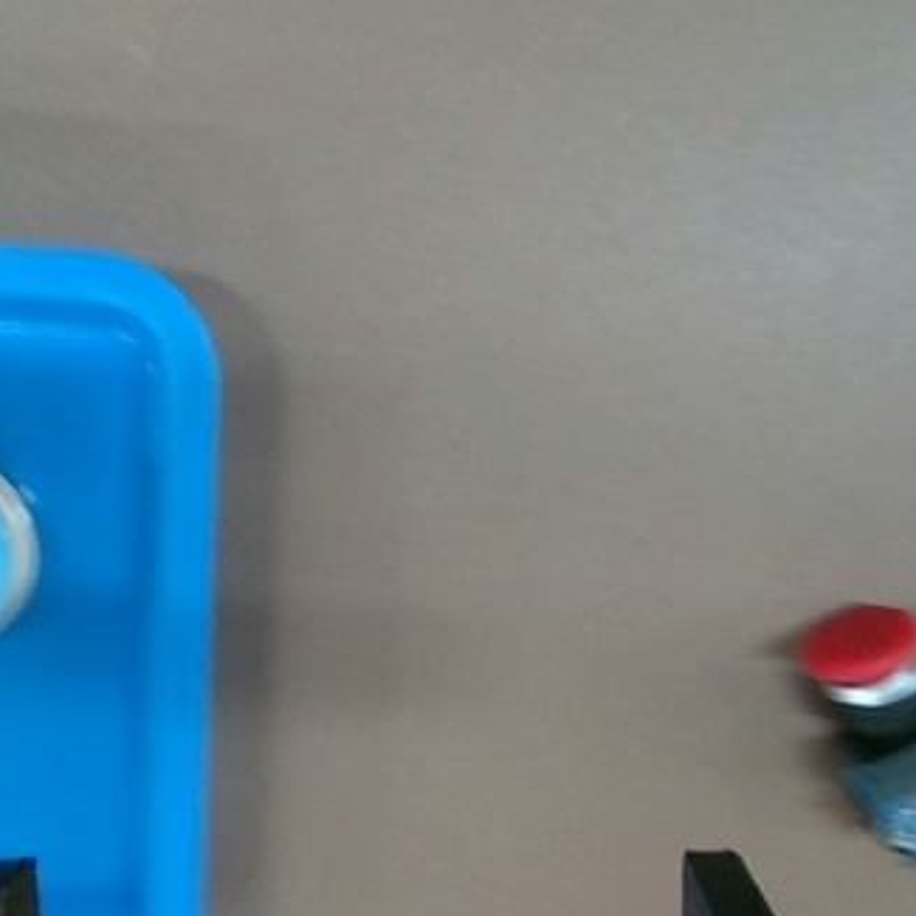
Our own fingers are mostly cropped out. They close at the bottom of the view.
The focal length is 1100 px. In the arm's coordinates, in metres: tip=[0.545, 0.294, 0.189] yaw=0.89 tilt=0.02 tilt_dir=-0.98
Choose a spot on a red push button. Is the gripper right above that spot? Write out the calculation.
Red push button: pixel (877, 714)
Spot straight below the gripper: (397, 580)
Error right in the image ≈ 0.149 m
Error up in the image ≈ -0.038 m
Image right, in the arm's axes = (cos(yaw), sin(yaw)) = (cos(0.89), sin(0.89)) = (0.629, 0.777)
Image up, in the arm's axes = (-sin(yaw), cos(yaw)) = (-0.777, 0.629)
Move = error right * image right + error up * image up = 0.149 * (0.629, 0.777) + (-0.038) * (-0.777, 0.629) = (0.123, 0.092) m
Target = tip + move = (0.545, 0.294) + (0.123, 0.092) = (0.668, 0.386) m
Distance to move = sqrt(0.123^2 + 0.092^2) = 0.154 m
Lined up (within 0.02 m)? 0.154 >= 0.02, so no
